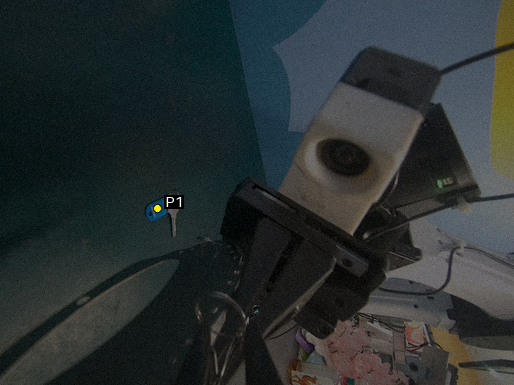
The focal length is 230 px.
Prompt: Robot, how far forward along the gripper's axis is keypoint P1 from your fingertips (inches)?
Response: 8.8 in in the pointing direction.

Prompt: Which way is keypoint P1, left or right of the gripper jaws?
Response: Left!

